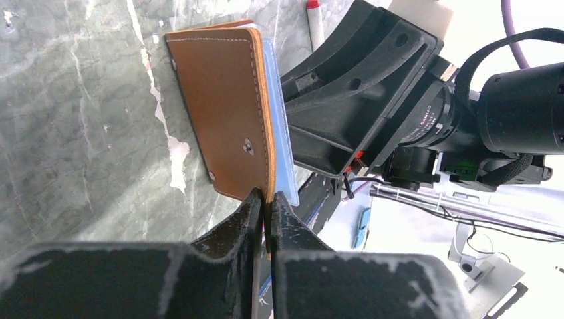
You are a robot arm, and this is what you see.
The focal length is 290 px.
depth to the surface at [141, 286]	1.2 in
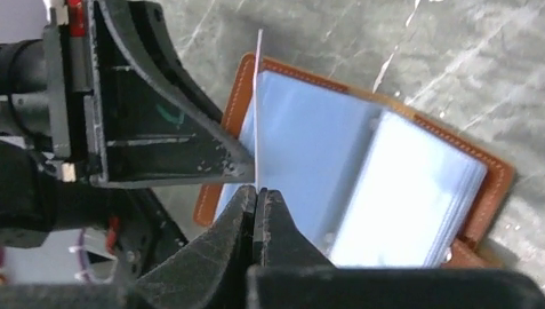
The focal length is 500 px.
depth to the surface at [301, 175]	10.8 in
